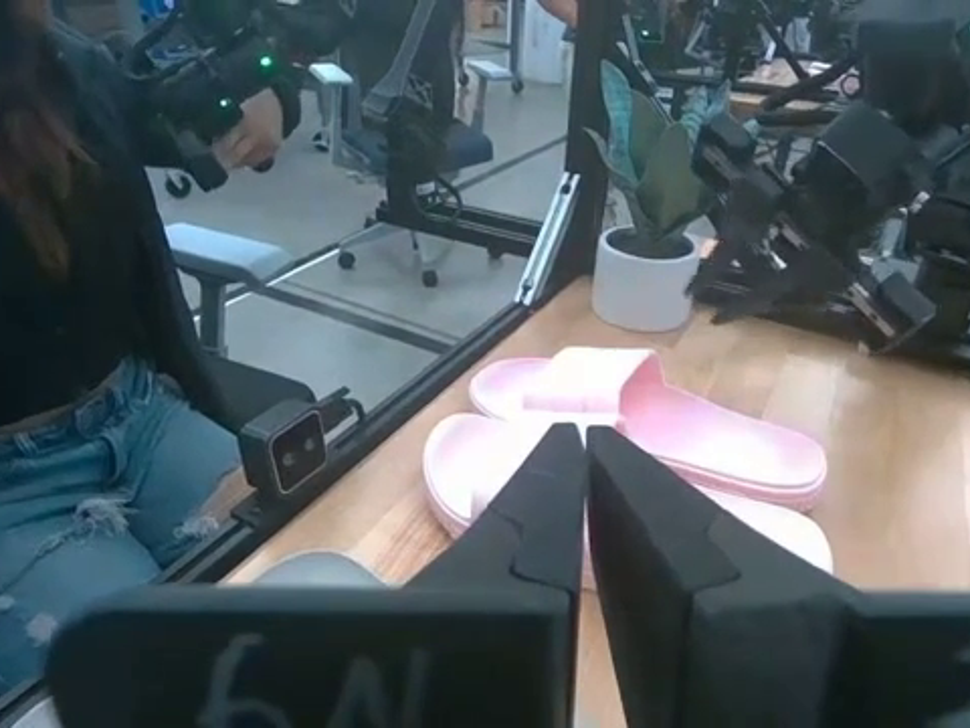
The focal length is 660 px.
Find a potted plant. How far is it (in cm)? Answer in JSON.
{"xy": [647, 251], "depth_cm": 62.5}
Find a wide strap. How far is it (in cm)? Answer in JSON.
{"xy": [574, 391], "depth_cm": 43.8}
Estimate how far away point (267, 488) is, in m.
0.399
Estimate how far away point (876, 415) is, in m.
0.527
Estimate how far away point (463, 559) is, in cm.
6.2
